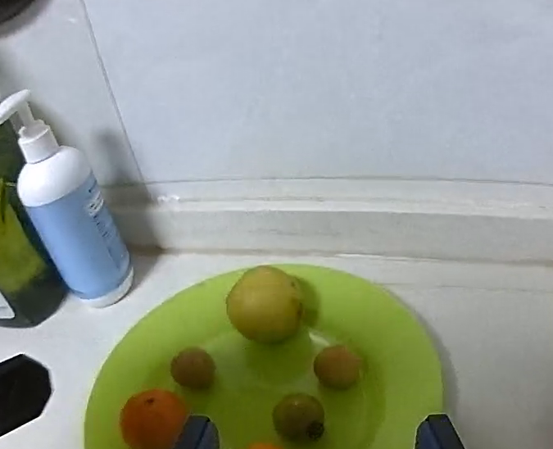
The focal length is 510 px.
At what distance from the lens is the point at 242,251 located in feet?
1.407

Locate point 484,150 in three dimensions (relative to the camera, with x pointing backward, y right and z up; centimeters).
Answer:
(-32.9, 14.3, 5.5)

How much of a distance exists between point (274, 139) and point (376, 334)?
0.161 m

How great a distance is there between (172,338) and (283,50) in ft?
0.694

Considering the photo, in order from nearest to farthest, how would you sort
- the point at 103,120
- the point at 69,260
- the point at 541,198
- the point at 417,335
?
the point at 417,335, the point at 541,198, the point at 69,260, the point at 103,120

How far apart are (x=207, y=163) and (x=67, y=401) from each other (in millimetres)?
214

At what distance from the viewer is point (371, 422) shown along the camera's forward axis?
0.865 feet

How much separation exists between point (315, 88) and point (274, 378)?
19.6 cm

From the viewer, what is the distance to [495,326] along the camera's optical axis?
12.30 inches

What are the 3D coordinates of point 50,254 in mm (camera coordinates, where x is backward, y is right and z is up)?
(-380, -183, -20)

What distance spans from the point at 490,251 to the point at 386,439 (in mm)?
178

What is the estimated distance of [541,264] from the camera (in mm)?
347

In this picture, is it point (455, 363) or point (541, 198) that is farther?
point (541, 198)

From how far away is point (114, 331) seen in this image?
382 mm

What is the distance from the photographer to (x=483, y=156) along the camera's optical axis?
1.088 feet

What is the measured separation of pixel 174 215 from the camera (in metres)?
0.429

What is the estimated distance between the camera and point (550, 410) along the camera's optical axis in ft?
0.825

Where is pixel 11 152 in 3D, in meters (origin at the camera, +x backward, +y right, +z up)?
(-0.367, -0.214, 0.063)

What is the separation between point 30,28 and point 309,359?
0.342 metres

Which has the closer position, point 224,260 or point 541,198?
point 541,198

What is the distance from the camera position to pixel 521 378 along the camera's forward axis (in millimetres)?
274

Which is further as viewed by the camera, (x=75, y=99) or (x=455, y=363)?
(x=75, y=99)

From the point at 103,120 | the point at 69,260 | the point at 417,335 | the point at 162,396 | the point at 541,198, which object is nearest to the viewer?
the point at 162,396
